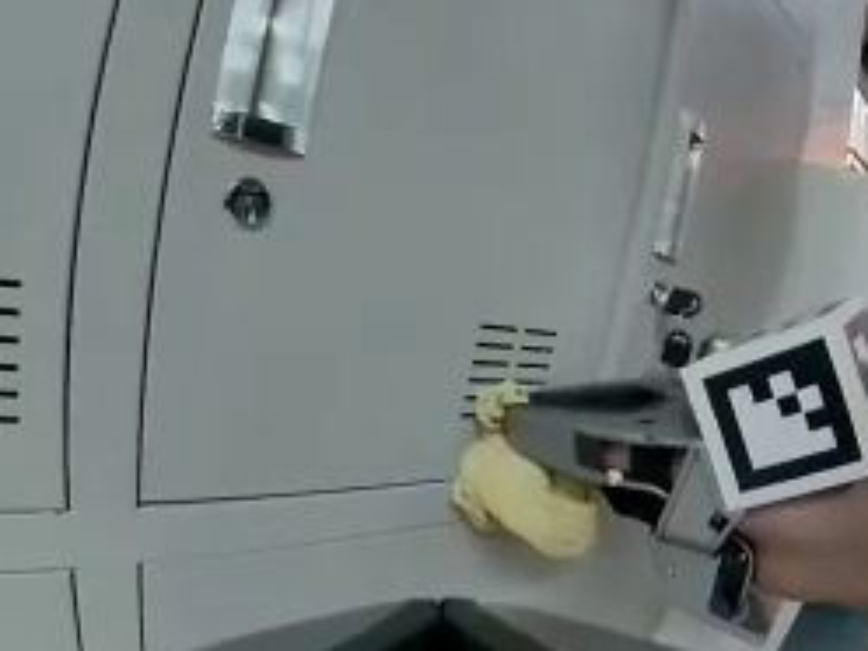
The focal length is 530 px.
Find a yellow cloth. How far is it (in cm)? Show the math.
Position in the image: (505, 495)
Opposite edges: (480, 438), (565, 557)
Size in pixels = sqrt((565 - 480)^2 + (557 - 438)^2) = 146 px
True size: about 8.7 cm
Depth = focal length * true size / size in pixels = 530 * 8.7 / 146 = 31.6 cm
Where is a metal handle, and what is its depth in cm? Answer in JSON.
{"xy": [677, 201], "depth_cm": 36.0}
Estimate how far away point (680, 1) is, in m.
0.324
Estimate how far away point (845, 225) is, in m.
0.516
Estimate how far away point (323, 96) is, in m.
0.218
